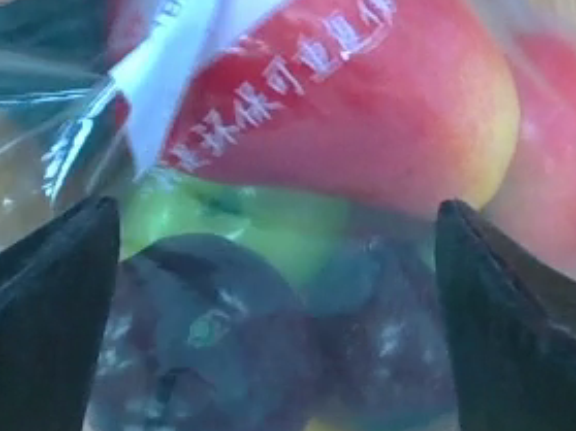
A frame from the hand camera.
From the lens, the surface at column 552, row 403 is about 84 millimetres away.
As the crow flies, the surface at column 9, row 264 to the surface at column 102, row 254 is 33 millimetres.
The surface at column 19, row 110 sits 166 millimetres from the camera.
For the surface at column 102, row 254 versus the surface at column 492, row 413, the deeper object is the surface at column 102, row 254.
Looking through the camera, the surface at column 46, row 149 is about 168 millimetres away.
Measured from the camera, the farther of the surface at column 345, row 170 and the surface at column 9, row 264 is the surface at column 345, row 170.
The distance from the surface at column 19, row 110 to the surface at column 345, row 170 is 69 millimetres.
